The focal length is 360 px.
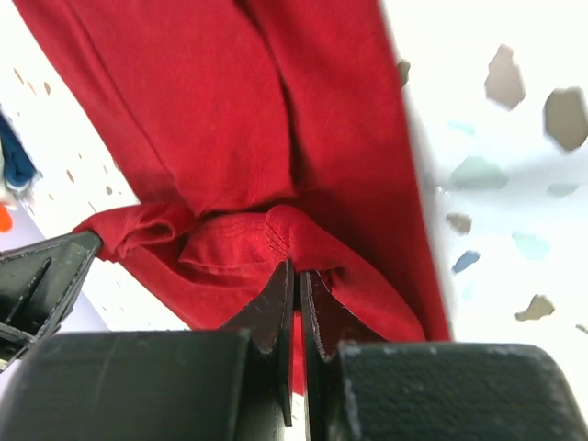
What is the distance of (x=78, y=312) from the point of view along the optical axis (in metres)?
0.727

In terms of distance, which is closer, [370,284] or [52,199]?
[370,284]

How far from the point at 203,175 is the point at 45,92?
9.56 inches

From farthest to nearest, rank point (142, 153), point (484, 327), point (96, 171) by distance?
1. point (96, 171)
2. point (142, 153)
3. point (484, 327)

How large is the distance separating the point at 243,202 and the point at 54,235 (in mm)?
572

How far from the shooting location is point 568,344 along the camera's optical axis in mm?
151

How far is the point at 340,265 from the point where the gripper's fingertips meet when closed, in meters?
0.018

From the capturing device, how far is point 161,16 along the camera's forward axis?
0.624ft

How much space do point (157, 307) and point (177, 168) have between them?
29.0 centimetres

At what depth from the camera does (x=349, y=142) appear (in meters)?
0.157

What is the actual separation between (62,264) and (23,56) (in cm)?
22.0

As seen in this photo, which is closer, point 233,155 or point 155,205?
point 233,155

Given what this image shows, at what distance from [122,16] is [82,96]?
0.087 metres

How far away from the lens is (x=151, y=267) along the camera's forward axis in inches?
9.77

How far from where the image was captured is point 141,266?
0.252m

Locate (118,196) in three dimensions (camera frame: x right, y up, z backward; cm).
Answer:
(-18.5, 3.0, -36.2)

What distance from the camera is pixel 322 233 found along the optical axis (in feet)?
0.525

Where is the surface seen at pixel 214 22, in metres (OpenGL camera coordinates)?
(-0.041, 0.097, -0.171)

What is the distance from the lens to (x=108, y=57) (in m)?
0.227

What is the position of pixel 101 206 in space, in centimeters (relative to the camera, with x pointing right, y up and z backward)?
(-22.5, 2.3, -40.5)

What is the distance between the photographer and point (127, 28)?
8.20 inches

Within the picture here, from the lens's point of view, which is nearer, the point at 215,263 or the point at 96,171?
the point at 215,263

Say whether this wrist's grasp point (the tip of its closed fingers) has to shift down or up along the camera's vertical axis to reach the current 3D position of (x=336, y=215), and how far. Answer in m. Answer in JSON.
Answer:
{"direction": "up", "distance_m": 0.023}

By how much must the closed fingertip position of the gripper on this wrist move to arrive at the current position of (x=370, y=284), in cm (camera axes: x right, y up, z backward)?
(3.3, -0.9, -1.5)

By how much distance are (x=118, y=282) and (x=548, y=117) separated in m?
0.545

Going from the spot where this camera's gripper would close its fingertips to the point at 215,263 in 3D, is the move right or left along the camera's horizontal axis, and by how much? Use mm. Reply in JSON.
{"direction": "left", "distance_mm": 50}

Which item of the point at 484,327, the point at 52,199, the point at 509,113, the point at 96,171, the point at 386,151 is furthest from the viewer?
the point at 52,199
